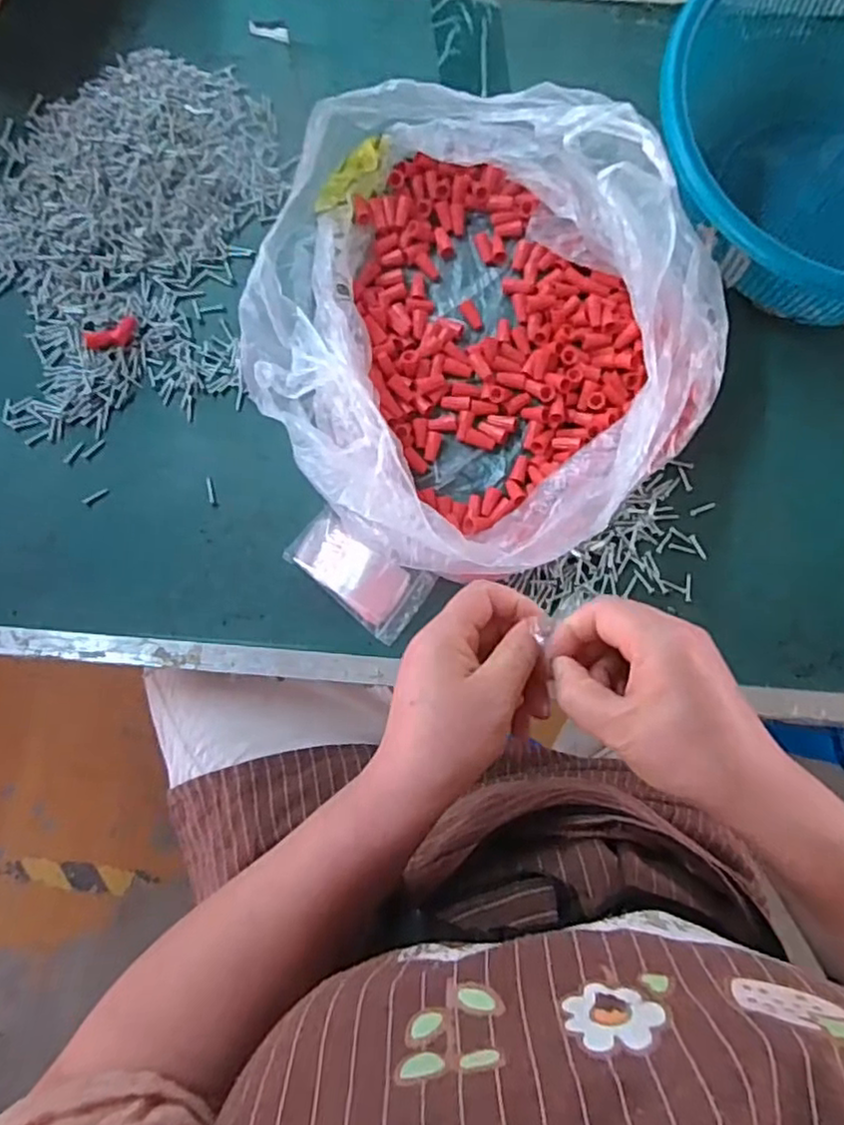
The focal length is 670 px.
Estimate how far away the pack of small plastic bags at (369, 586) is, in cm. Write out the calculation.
Edge pixels: (301, 534), (414, 616)
True size ≈ 10.2 cm
Size in the image = √((414 - 301)² + (616 - 534)²) = 140 px
Depth = focal length × true size / size in the image = 670 × 10.2 / 140 = 48.8 cm
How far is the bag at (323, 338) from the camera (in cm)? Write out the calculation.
Edge pixels: (449, 88), (449, 579)
True size ≈ 35.5 cm
Size in the image = 579 - 88 = 491 px
Depth = focal length × true size / size in the image = 670 × 35.5 / 491 = 48.4 cm
